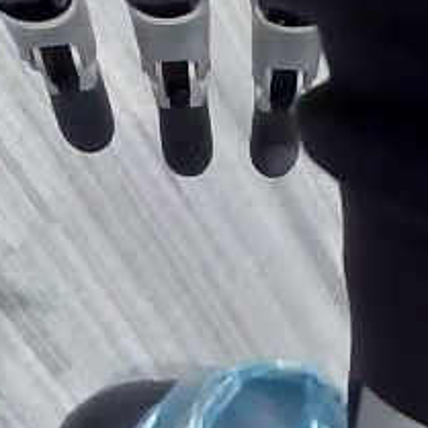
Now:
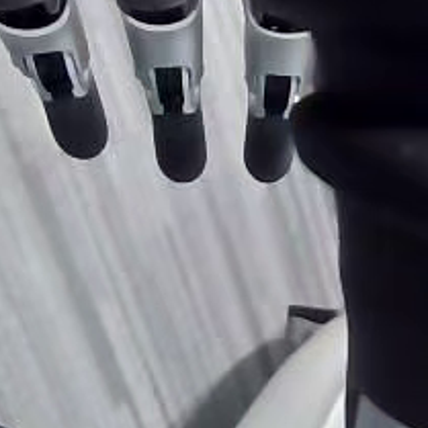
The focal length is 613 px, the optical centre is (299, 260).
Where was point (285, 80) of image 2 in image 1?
on the gripper
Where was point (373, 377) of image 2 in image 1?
on the gripper
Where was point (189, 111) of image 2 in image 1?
on the gripper
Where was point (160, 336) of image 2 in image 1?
hidden
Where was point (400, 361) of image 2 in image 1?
on the gripper
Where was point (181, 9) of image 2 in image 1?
on the gripper
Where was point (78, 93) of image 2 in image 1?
on the gripper
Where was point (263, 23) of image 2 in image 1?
on the gripper
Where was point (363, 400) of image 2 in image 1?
on the gripper
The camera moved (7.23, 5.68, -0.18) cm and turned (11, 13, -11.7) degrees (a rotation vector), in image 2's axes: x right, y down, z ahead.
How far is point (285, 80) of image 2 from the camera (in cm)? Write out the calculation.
Match in image 1: it moves with the camera, so can't triangulate
Depth ≈ 15.5 cm
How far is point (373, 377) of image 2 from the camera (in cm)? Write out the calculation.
Match in image 1: it moves with the camera, so can't triangulate
Depth ≈ 6.7 cm
